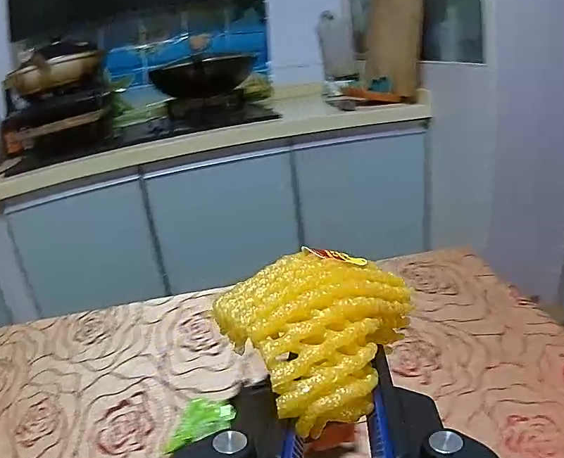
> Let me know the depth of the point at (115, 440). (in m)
About 0.31 m
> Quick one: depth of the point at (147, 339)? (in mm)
About 441 mm
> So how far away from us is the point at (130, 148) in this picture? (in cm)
About 95 cm
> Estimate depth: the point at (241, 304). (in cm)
About 10 cm
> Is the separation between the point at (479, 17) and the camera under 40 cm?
No
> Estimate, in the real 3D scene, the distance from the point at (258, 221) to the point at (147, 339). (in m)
About 0.66 m
